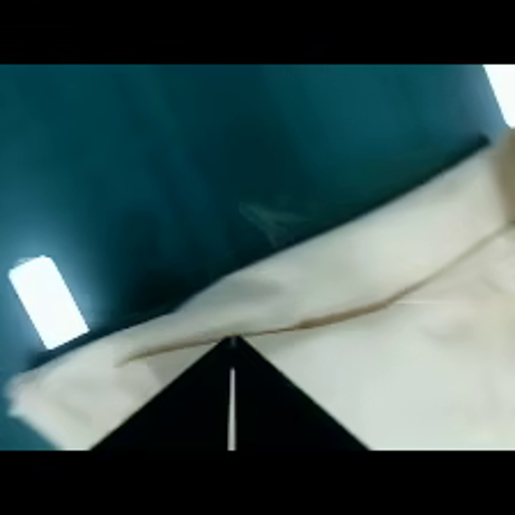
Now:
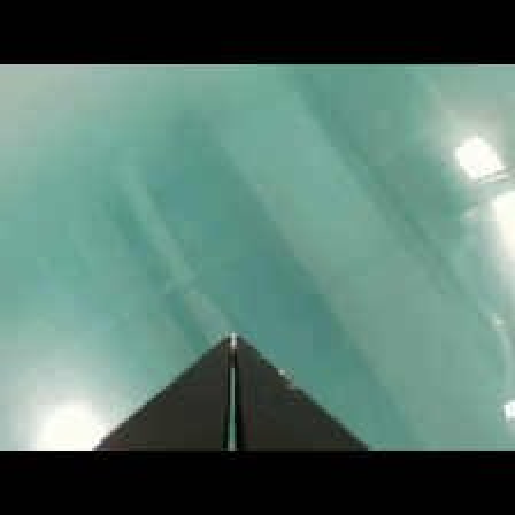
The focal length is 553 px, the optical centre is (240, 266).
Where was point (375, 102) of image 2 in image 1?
out of view
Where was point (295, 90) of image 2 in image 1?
out of view
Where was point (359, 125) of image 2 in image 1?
out of view
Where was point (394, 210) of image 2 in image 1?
out of view
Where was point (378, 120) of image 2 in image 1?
out of view
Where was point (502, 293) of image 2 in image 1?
out of view
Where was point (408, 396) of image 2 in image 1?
out of view
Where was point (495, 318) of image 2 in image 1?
out of view
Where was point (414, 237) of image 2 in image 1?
out of view
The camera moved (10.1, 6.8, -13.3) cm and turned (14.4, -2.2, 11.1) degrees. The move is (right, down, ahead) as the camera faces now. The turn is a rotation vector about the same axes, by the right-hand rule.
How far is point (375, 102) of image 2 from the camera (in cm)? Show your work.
In image 1: out of view, so can't triangulate
Estimated depth ~ 48.9 cm
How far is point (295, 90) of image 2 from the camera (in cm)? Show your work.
In image 1: out of view, so can't triangulate
Estimated depth ~ 48.8 cm
